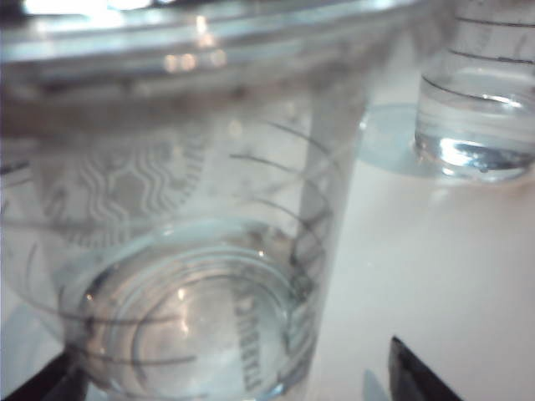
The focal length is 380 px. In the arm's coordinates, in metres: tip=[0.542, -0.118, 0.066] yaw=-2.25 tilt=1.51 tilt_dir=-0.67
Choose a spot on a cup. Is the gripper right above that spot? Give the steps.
Cup: pixel (184, 210)
Spot straight below the gripper: below the picture
Gap right in the picture: about -0.043 m
Gap up in the picture: about 0.108 m
Picture right, in the arm's axes = (cos(yaw), sin(yaw)) = (cos(-2.25), sin(-2.25)) = (-0.628, -0.778)
Picture up, in the arm's axes = (-sin(yaw), cos(yaw)) = (0.778, -0.628)
Move = gap right * picture right + gap up * picture up = -0.043 * (-0.628, -0.778) + 0.108 * (0.778, -0.628) = (0.111, -0.034) m
New position = tip + move = (0.542, -0.118) + (0.111, -0.034) = (0.653, -0.152) m
Length of the move = sqrt(0.111^2 + (-0.034)^2) = 0.116 m
Lined up (within 0.02 m)? 0.116 >= 0.02, so no
